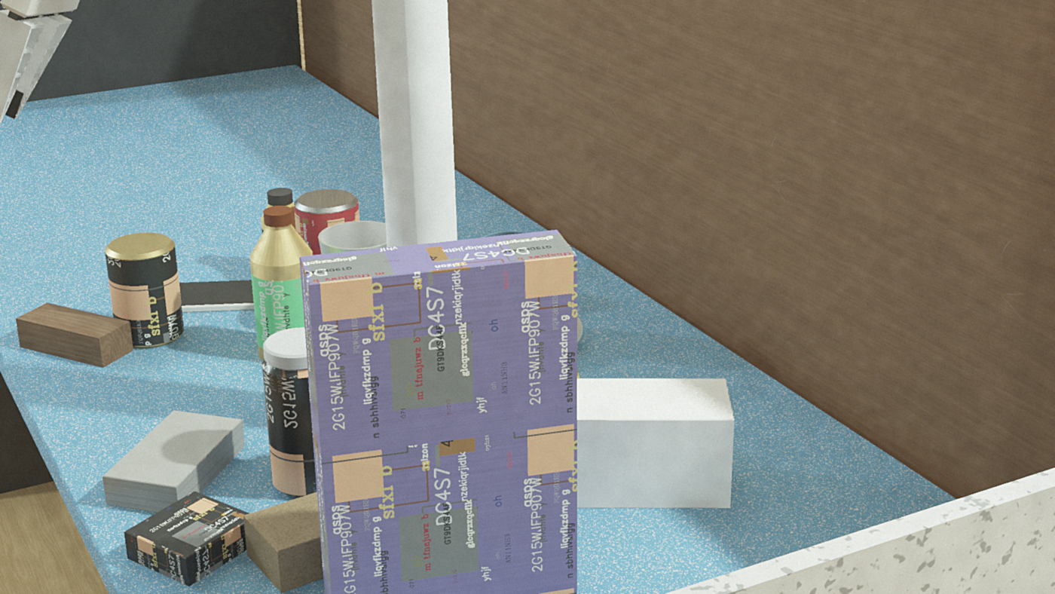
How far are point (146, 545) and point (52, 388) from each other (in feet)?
1.255

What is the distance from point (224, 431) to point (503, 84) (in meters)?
0.805

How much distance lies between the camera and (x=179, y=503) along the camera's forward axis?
4.411ft

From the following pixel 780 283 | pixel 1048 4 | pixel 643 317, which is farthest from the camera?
pixel 643 317

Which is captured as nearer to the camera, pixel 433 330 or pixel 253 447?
pixel 433 330

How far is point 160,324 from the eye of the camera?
5.548ft

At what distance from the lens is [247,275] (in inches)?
74.32

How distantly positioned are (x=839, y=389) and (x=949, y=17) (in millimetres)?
410

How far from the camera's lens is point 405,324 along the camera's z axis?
1131 mm

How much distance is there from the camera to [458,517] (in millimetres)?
1205

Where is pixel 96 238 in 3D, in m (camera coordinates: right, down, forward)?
(-0.553, -0.075, 2.008)

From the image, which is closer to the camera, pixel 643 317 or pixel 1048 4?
pixel 1048 4

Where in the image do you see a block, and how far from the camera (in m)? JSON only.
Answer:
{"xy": [74, 335], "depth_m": 1.659}

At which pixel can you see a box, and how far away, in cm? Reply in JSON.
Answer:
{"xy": [188, 538], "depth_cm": 129.3}

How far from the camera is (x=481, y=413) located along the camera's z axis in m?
1.175

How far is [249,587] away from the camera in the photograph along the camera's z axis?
1.275m

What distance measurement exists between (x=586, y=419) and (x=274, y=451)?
0.924 feet

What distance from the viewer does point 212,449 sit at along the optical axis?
1.429 meters

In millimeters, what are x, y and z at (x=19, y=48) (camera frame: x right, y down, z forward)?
(-453, -221, 1394)
